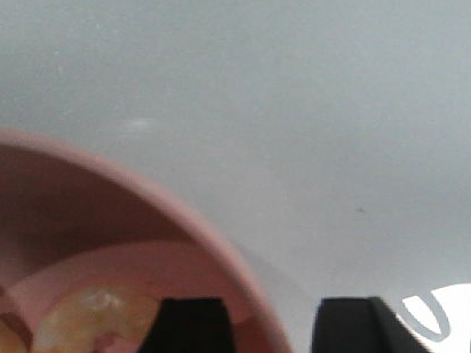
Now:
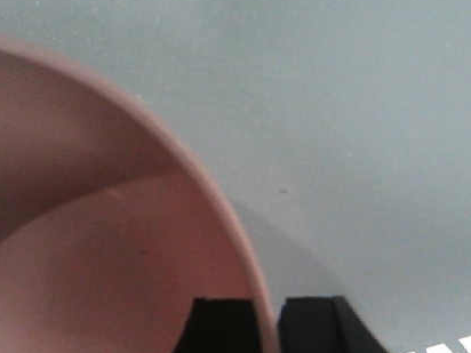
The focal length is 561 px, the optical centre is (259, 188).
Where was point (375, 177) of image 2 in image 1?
[447, 197]
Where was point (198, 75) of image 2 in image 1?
[270, 85]
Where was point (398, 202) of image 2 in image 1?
[469, 223]
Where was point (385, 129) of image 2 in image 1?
[461, 150]
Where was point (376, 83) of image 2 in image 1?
[455, 103]
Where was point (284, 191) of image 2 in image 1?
[353, 207]
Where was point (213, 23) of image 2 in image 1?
[288, 30]
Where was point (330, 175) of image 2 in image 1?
[402, 193]
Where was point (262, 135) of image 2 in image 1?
[334, 149]
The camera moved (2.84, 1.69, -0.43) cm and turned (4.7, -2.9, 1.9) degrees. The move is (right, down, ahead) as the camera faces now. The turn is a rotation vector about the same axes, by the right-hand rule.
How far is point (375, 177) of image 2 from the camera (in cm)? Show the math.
In image 1: (447, 197)
Lens distortion: small
Without the rotation = (447, 197) rotated by (-4.7, 2.9, -1.9) degrees = (481, 237)
Parallax in x = 481 − 375 = 106 px
Pixels from centre = 481 − 259 = 222 px
Depth = (focal length × move right − pixels from centre × move ahead) ÷ parallax = (561 × 2.84 − 222 × (-0.43)) ÷ 106 = (1593.24 − (-95.46)) ÷ 106 = 1688.7 ÷ 106 = 15.9 cm
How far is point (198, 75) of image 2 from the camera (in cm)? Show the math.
In image 1: (270, 85)
Lens distortion: small
Without the rotation = (270, 85) rotated by (-4.7, 2.9, -1.9) degrees = (296, 131)
Parallax in x = 296 − 198 = 98 px
Pixels from centre = 296 − 259 = 37 px
Depth = (focal length × move right − pixels from centre × move ahead) ÷ parallax = (561 × 2.84 − 37 × (-0.43)) ÷ 98 = (1593.24 − (-15.91)) ÷ 98 = 1609.15 ÷ 98 = 16.4 cm
